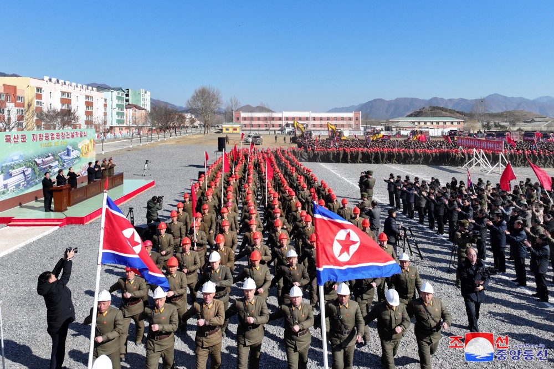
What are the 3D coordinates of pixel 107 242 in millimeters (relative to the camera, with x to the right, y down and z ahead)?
(-2083, 717, 4945)

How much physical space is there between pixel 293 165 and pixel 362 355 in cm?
1754

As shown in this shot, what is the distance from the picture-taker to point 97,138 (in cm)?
6059

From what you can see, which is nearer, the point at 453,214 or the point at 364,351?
the point at 364,351

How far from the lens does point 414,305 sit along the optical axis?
5453 millimetres

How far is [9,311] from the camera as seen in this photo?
7184 mm

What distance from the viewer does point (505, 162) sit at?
3362cm

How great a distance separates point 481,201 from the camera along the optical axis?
13281 mm

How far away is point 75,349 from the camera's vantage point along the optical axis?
606cm

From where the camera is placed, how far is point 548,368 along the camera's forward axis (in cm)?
567

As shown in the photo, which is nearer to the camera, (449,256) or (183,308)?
(183,308)

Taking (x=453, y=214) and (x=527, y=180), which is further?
(x=527, y=180)

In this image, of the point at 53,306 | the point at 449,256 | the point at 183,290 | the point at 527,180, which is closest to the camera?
the point at 53,306

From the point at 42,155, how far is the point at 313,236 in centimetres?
1401

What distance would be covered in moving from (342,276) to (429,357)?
71.3 inches

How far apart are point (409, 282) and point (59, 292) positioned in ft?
16.9

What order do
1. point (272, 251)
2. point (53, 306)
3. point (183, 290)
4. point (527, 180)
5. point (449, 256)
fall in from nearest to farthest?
point (53, 306) → point (183, 290) → point (272, 251) → point (449, 256) → point (527, 180)

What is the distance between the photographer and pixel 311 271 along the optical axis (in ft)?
24.6

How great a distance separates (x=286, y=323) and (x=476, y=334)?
306 centimetres

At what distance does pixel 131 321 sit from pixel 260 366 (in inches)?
106

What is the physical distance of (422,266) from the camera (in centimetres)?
980

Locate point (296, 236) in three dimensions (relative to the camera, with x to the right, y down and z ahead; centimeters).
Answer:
(45, 120, 932)

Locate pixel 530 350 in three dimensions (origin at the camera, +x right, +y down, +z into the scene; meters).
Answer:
(3.84, 2.52, 6.11)
